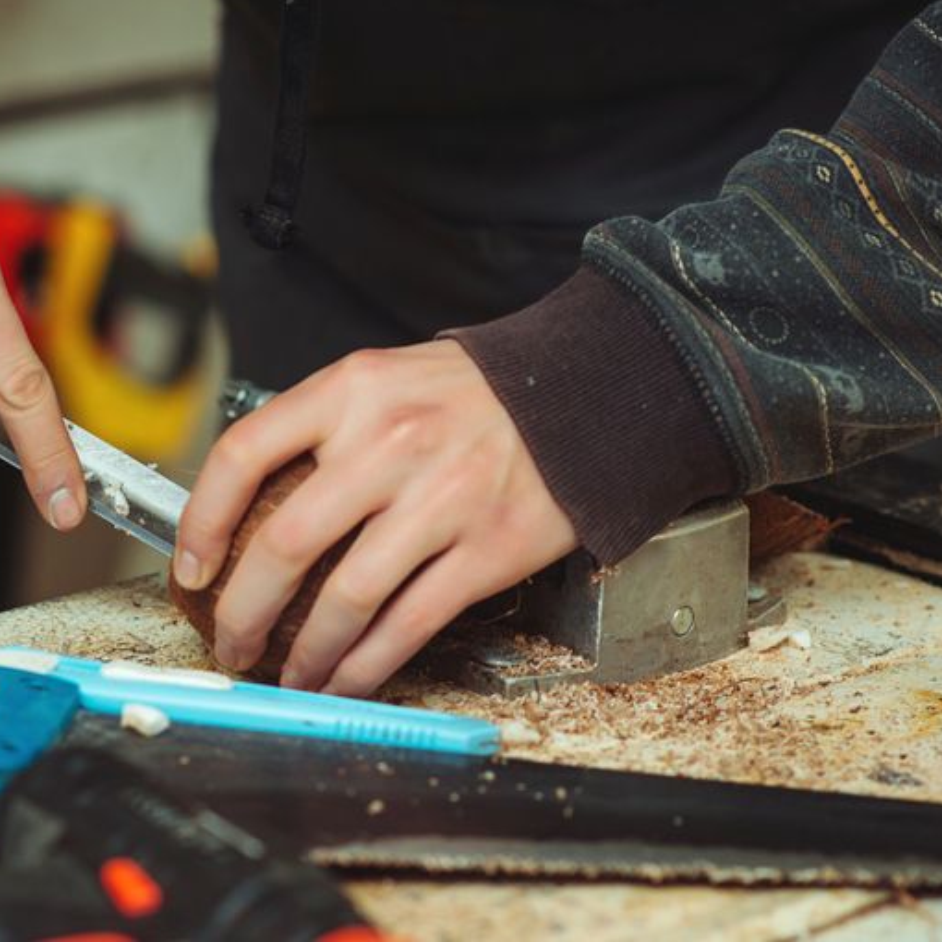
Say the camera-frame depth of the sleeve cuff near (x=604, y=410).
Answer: about 0.875 metres
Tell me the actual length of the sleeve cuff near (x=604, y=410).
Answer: about 0.085 metres
